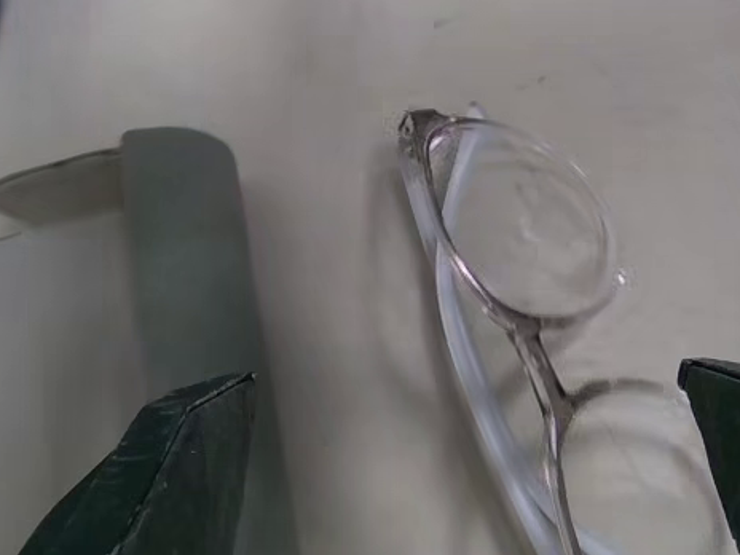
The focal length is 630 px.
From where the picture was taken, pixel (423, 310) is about 141 mm away.
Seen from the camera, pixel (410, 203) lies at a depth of 147 mm.
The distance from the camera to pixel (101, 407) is 145 mm.
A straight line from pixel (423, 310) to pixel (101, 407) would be 77 mm long.
